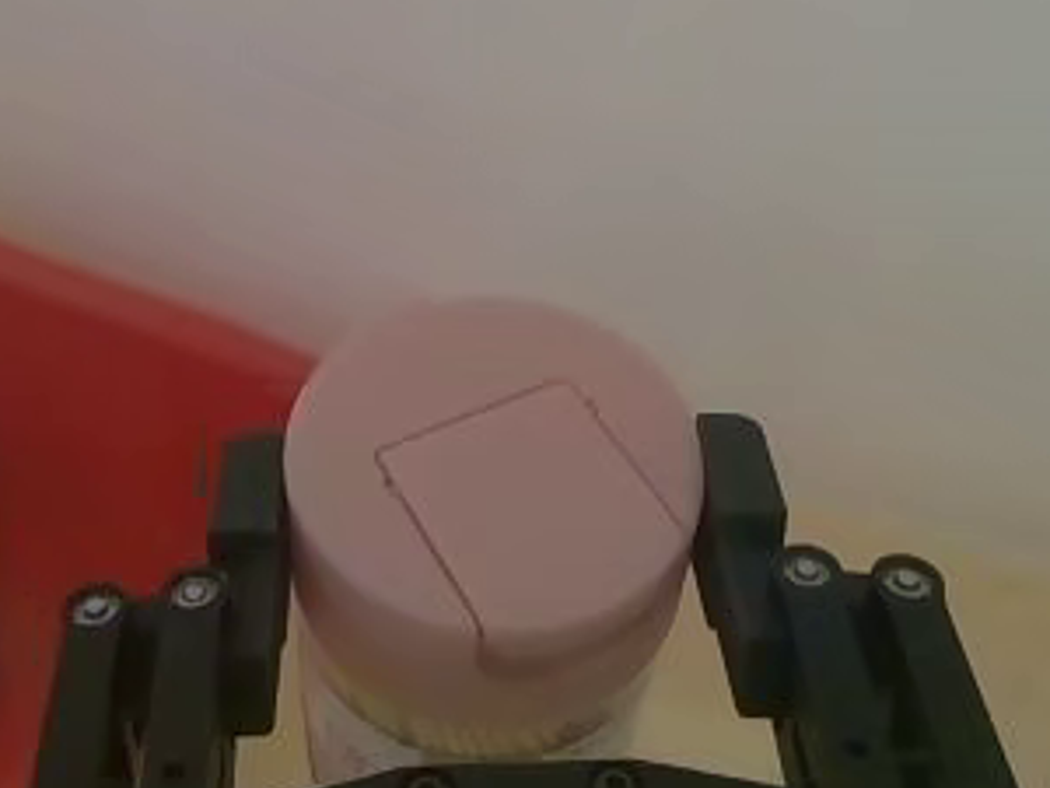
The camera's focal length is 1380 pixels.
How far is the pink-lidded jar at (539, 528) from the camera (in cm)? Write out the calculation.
Physical span ≈ 4.7 cm
Edges: (295, 549), (699, 515)
Apparent span = sqrt((699 - 295)^2 + (549 - 515)^2) = 405 px
Depth = focal length * physical span / apparent span = 1380 * 4.7 / 405 = 16.0 cm
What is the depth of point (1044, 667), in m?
0.305
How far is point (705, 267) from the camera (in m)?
0.342
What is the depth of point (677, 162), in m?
0.331
